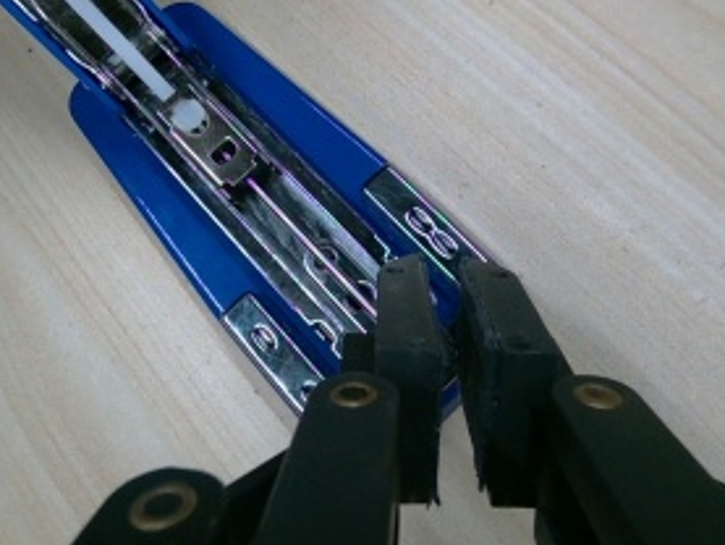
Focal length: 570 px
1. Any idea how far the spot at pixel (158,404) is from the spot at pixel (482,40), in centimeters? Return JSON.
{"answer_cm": 13.0}
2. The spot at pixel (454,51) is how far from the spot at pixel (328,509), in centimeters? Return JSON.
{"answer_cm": 13.7}
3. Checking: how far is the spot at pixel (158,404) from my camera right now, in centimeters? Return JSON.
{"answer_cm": 14.6}
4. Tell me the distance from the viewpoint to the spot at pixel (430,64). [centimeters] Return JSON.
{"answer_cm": 15.8}
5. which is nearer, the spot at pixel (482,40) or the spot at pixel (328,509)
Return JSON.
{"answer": "spot at pixel (328,509)"}
